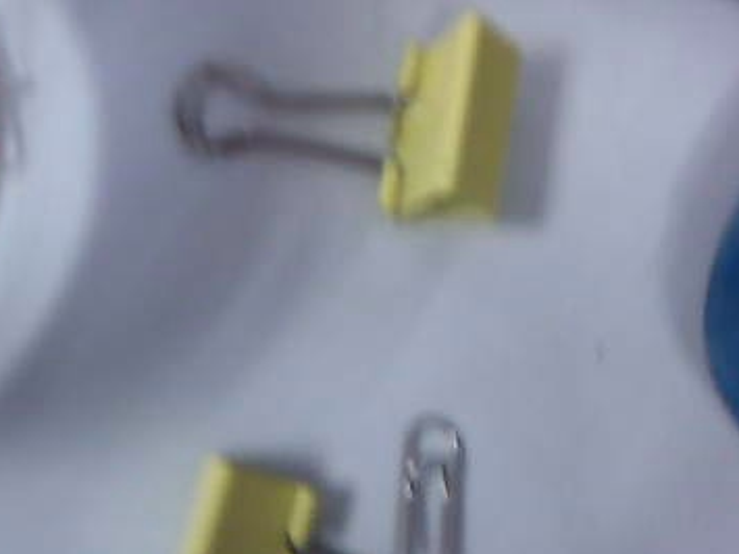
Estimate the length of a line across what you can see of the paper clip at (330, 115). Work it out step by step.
Physical size ≈ 4.9 cm
Edge pixels: (175, 115), (511, 115)
Size in pixels = 511 − 175 = 336 px
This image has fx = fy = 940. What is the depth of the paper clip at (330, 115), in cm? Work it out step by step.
Distance = focal length × physical size ÷ size in pixels = 940 × 4.9 ÷ 336 = 13.7 cm
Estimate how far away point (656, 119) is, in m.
0.137
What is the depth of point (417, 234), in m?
0.137
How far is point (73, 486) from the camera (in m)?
0.135
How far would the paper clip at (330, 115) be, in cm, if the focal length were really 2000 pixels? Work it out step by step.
Distance = focal length × physical size ÷ size in pixels = 2000 × 4.9 ÷ 336 = 29.2 cm
